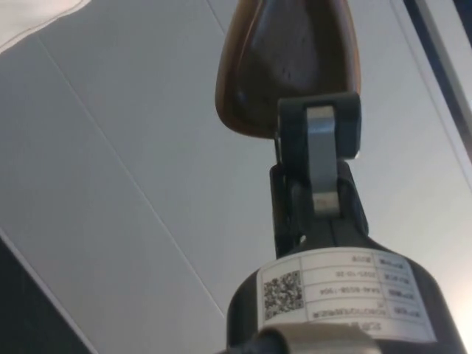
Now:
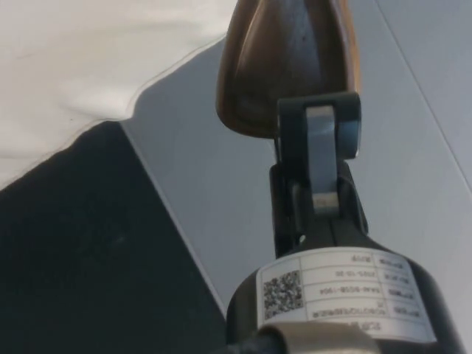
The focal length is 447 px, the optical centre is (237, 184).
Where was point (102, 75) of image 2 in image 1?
out of view
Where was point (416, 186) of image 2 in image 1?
[251, 163]
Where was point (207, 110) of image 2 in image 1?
[26, 98]
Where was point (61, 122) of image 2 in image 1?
out of view
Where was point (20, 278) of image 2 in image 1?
out of view
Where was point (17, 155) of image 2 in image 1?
out of view
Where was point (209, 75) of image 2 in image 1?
[23, 58]
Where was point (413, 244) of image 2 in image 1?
[253, 216]
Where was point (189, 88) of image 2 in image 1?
[0, 73]
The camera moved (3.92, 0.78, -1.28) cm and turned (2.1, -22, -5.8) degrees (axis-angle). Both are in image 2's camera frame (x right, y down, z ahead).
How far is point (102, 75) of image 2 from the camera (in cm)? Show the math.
In image 1: out of view, so can't triangulate
Depth ≈ 51.0 cm
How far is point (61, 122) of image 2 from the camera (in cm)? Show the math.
In image 1: out of view, so can't triangulate
Depth ≈ 62.0 cm
